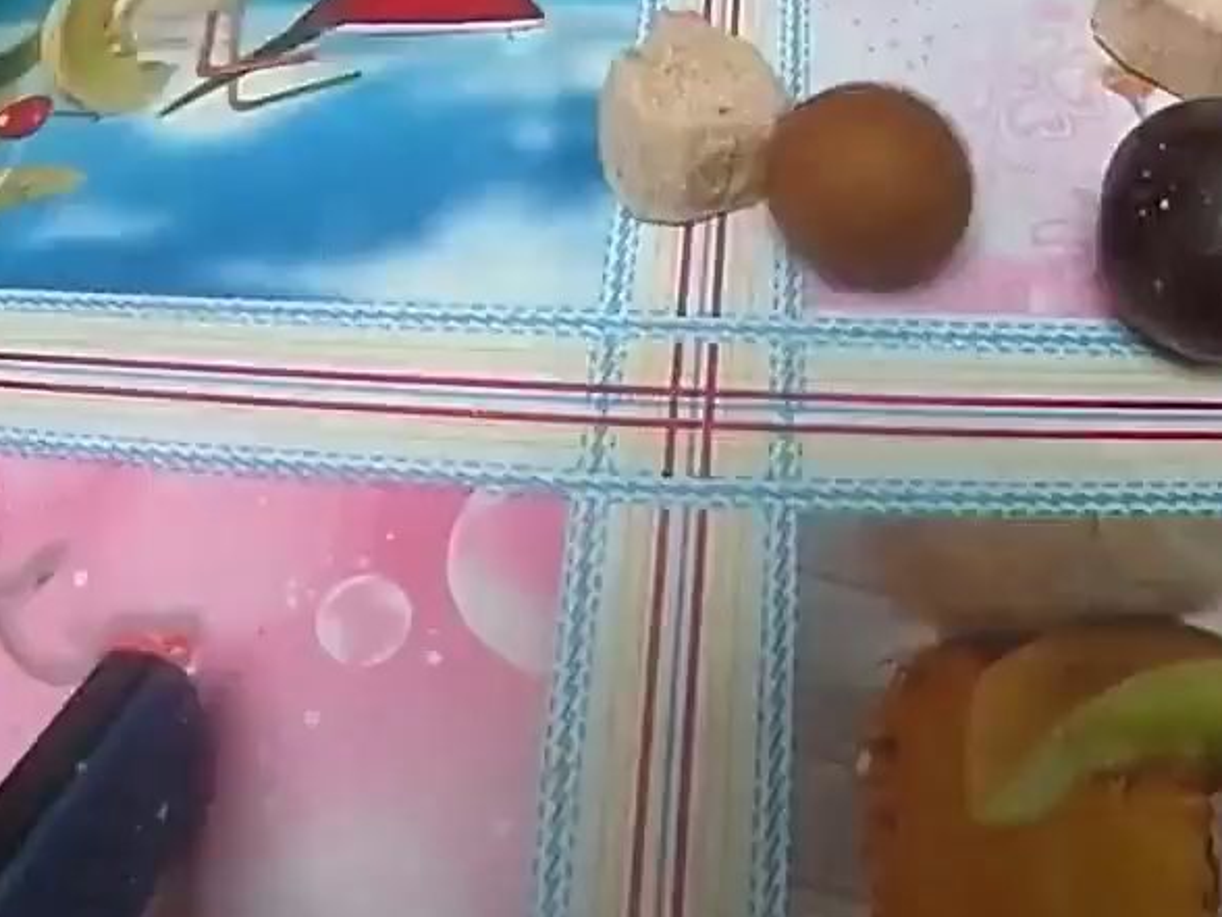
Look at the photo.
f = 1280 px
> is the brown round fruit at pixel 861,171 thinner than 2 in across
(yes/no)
yes
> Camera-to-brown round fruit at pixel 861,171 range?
The picture puts the brown round fruit at pixel 861,171 at a depth of 5.2 in.
